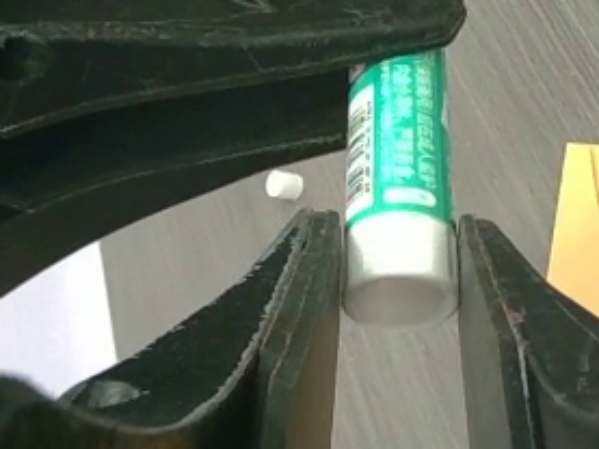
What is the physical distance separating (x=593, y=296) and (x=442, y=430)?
13.5 cm

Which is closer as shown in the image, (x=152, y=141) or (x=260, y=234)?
(x=152, y=141)

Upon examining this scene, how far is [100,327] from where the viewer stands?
0.925 metres

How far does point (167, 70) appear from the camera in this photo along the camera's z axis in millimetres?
148

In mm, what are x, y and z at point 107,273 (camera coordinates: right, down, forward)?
(-198, 48, 937)

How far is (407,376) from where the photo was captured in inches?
21.18

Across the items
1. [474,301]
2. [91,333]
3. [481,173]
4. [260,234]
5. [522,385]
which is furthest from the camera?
[91,333]

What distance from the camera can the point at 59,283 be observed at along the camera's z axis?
37.21 inches

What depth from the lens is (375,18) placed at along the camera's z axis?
0.155m

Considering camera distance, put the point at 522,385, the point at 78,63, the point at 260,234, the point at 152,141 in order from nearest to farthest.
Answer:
the point at 522,385 → the point at 78,63 → the point at 152,141 → the point at 260,234

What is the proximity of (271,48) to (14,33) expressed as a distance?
0.042 metres

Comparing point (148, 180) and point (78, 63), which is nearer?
point (78, 63)

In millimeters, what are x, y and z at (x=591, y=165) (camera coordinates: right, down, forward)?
(154, -31, 434)

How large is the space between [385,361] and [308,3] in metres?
0.424

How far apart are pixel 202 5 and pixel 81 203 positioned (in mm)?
44

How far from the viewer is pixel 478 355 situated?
0.353 feet

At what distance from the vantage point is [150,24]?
14.6cm

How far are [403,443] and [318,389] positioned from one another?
44.2 centimetres

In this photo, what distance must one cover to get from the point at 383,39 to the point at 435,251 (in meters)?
0.043

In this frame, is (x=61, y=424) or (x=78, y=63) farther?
(x=78, y=63)

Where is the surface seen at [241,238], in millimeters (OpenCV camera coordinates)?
(-46, 10, 723)

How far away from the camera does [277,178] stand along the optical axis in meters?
0.655

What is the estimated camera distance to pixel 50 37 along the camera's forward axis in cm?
13.8
